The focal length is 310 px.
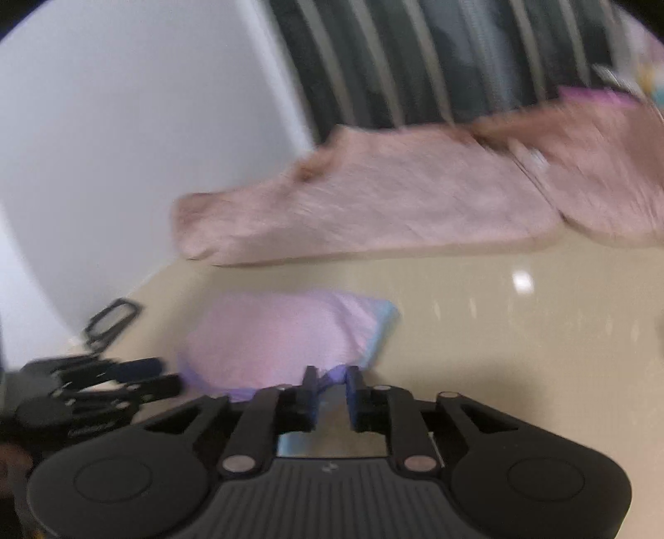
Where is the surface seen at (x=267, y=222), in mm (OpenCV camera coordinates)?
(-112, -134, 514)

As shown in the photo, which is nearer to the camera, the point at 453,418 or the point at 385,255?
the point at 453,418

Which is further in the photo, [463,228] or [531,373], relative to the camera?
[463,228]

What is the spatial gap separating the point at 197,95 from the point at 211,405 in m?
0.835

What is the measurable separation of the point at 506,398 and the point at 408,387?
6.2cm

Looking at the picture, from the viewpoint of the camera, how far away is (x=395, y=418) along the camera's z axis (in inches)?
2.99

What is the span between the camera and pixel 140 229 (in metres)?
0.547

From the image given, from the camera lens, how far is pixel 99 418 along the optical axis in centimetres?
14.3

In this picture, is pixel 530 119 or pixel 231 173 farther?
pixel 231 173

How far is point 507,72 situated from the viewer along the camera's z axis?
21.81 inches

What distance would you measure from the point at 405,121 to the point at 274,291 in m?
0.672

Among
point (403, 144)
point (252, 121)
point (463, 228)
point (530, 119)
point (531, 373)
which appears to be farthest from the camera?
point (252, 121)

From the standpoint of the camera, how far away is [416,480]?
5.0 centimetres

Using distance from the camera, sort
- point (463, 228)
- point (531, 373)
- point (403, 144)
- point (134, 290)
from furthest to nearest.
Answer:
point (403, 144) → point (134, 290) → point (463, 228) → point (531, 373)

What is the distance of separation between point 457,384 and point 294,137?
1018 mm

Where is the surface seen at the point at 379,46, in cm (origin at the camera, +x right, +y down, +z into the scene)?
(12.2, -65.4, 58.8)

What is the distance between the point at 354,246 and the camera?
1.137ft

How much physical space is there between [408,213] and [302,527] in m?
0.375

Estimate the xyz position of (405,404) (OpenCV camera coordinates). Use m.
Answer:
(0.021, 0.030, 0.085)

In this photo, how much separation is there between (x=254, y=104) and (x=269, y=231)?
0.611 metres

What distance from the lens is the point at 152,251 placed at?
1.894ft

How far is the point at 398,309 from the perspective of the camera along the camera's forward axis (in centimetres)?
24.5

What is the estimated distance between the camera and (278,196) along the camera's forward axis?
0.601 meters
